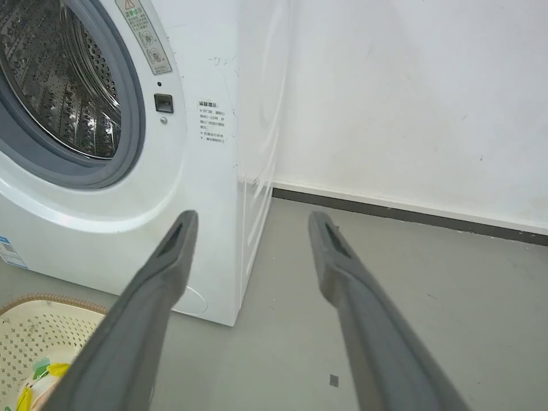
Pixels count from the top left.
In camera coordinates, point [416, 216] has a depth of 942 millimeters.
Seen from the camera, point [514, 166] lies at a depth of 807 millimeters.
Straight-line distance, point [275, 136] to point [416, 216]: 543 millimeters.
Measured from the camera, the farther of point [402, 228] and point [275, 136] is point [402, 228].
